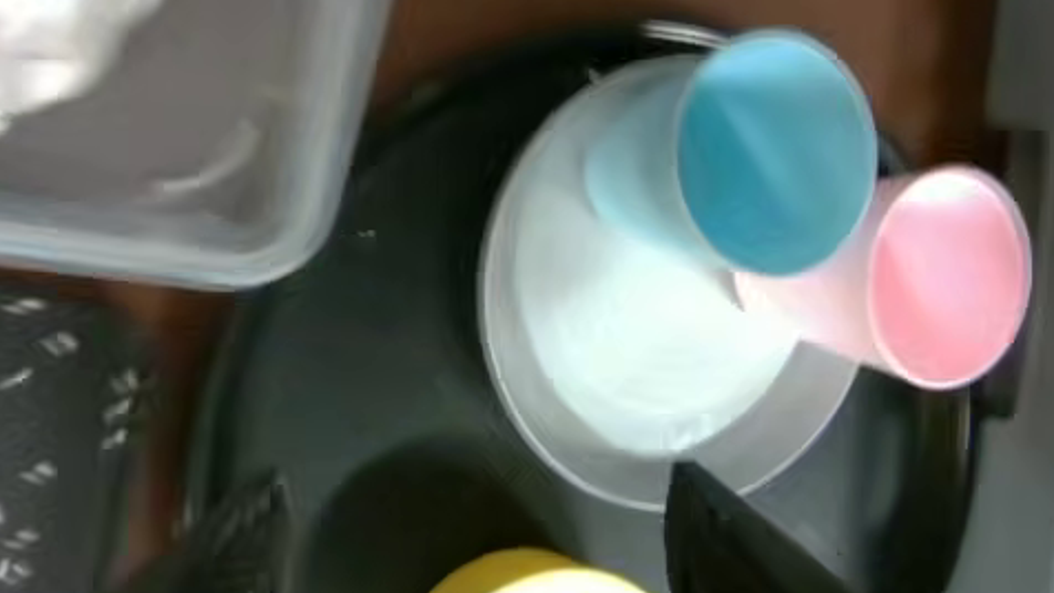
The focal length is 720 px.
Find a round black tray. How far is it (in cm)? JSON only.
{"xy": [353, 401], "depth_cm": 27.9}
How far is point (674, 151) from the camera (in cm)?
22.1
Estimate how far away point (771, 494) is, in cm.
34.1
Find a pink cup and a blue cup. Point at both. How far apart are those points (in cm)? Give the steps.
Pink cup: pixel (913, 302), depth: about 25.4 cm
Blue cup: pixel (731, 164), depth: about 25.4 cm
Difference in the image plane: about 8.1 cm
Depth difference = 25.4 - 25.4 = 0.0 cm
Distance = sqrt(difference in the image plane^2 + depth difference^2) = sqrt(8.1^2 + 0.0^2) = 8.1 cm
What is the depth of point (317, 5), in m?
0.265
